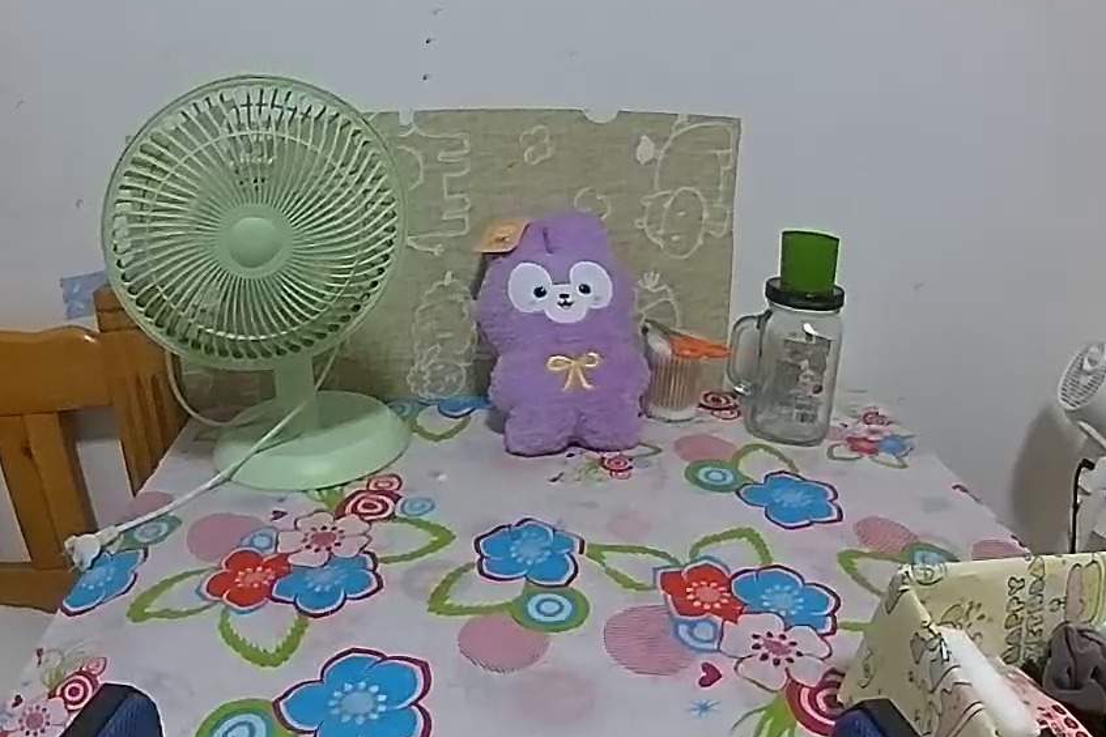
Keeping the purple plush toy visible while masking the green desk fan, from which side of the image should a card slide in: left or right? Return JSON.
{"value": "left"}

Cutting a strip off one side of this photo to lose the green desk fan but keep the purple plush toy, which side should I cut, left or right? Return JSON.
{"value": "left"}

